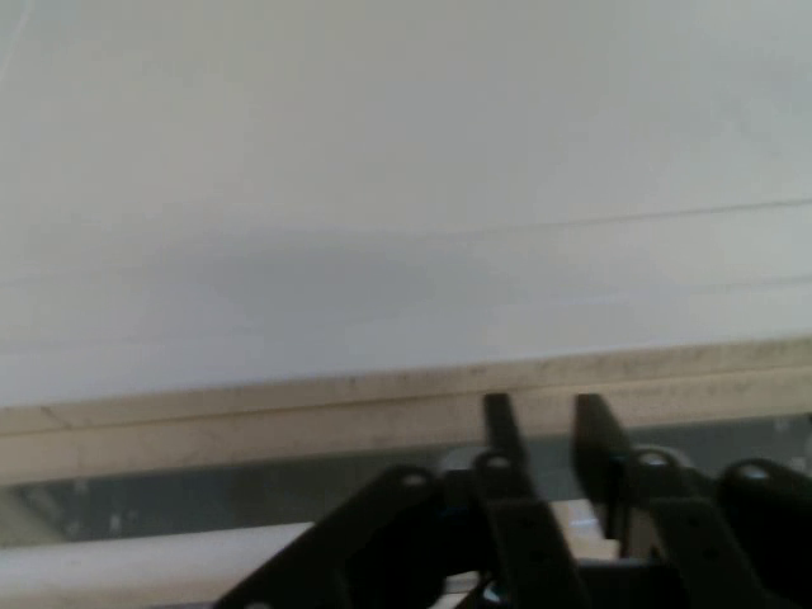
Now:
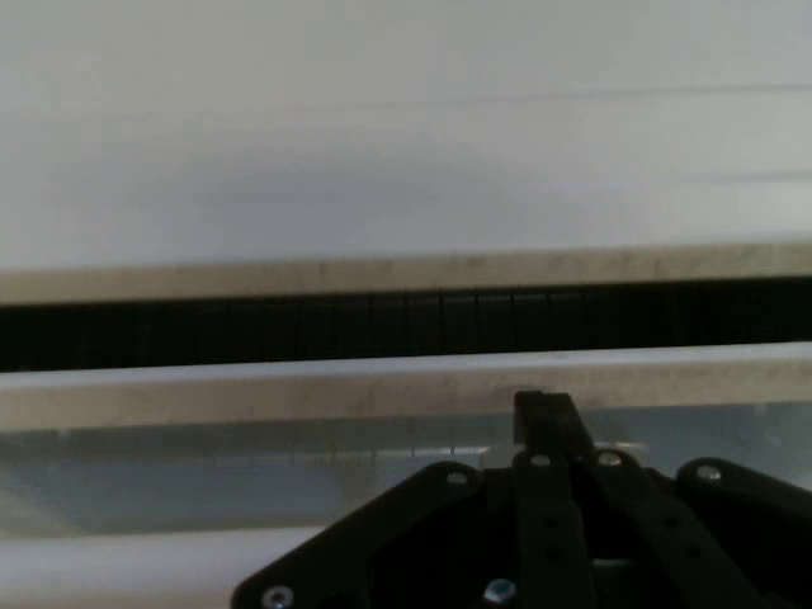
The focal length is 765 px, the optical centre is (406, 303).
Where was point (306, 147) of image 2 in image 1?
[333, 282]
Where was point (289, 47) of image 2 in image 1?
[314, 197]
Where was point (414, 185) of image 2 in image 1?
[422, 310]
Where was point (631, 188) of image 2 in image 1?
[600, 303]
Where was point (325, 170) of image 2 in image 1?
[349, 301]
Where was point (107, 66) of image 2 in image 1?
[166, 222]
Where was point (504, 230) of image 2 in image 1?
[498, 344]
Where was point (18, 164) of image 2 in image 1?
[99, 309]
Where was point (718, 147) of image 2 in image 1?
[670, 265]
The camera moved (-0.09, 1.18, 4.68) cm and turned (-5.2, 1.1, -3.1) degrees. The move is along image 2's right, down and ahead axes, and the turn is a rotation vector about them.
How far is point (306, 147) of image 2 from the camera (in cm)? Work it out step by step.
Match in image 1: (333, 282)
Lens distortion: small
Without the rotation = (333, 282) rotated by (5.2, -1.1, 3.1) degrees = (321, 208)
Disparity in y = 208 − 147 = 61 px
Pixels from centre = 208 − 303 = -95 px
Depth = (focal length × move down − pixels from centre × move ahead) / disparity = (765 × 1.18 − (-95) × 4.68) / 61 = (902.7 − (-444.6)) / 61 = 1347.3 / 61 = 22.1 cm
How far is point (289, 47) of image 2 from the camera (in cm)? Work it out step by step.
Match in image 1: (314, 197)
Lens distortion: small
Without the rotation = (314, 197) rotated by (5.2, -1.1, 3.1) degrees = (305, 119)
Disparity in y = 119 − 47 = 72 px
Pixels from centre = 119 − 303 = -184 px
Depth = (focal length × move down − pixels from centre × move ahead) / disparity = (765 × 1.18 − (-184) × 4.68) / 72 = (902.7 − (-861.12)) / 72 = 1763.82 / 72 = 24.5 cm
